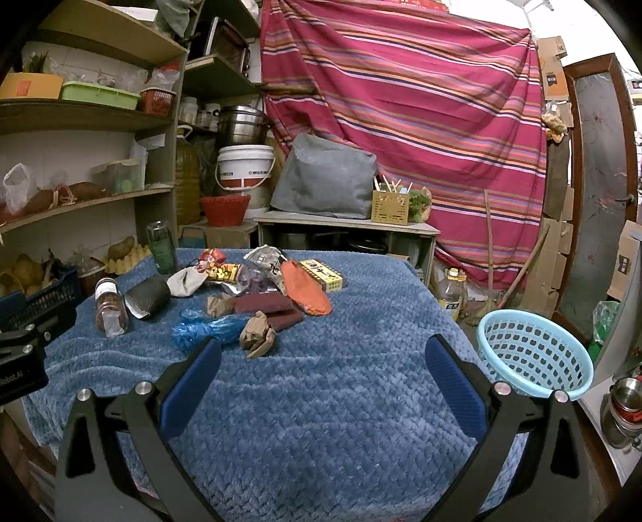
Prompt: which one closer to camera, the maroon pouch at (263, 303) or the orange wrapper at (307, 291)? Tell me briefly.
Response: Closer: the maroon pouch

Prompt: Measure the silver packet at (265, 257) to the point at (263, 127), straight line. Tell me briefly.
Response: Best guess: 989 mm.

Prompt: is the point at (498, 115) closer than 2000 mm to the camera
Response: yes

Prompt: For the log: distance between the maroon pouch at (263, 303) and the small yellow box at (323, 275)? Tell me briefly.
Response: Roughly 173 mm.

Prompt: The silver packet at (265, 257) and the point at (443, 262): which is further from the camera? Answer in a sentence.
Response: The point at (443, 262) lies farther out.

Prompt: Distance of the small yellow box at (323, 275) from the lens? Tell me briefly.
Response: About 497 mm.

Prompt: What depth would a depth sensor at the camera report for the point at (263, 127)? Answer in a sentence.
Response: Its depth is about 1124 mm.

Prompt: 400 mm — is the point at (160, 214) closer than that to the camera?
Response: no

